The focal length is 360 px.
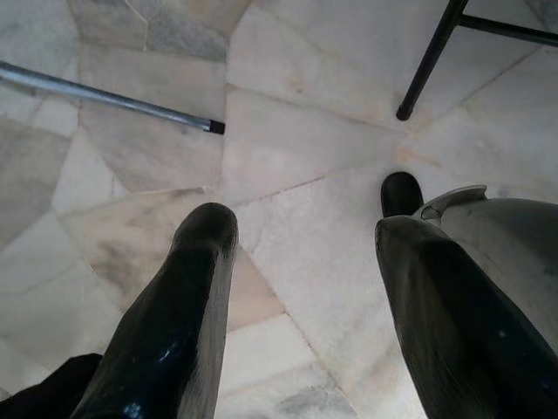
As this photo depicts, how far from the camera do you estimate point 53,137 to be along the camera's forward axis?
0.731 meters

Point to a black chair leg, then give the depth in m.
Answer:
(429,61), 0.498 m

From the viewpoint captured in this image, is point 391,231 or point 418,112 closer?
point 391,231

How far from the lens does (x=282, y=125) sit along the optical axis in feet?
2.138

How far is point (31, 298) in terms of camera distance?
0.784 m

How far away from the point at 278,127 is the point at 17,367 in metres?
0.824

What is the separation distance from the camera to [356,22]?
0.620m

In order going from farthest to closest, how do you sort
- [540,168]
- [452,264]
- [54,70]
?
[54,70] → [540,168] → [452,264]

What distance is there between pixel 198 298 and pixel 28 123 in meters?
0.881

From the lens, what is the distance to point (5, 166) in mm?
760

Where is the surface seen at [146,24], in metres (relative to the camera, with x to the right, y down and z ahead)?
(-0.264, -0.364, 0.683)

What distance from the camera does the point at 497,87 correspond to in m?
0.592

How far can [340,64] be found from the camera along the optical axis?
629 mm

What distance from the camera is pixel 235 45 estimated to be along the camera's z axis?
0.658 m

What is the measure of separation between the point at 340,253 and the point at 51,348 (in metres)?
0.690

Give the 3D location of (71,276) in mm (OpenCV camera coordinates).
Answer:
(-450, 144, 754)

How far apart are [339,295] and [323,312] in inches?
1.78

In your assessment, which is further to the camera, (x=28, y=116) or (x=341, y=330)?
(x=28, y=116)
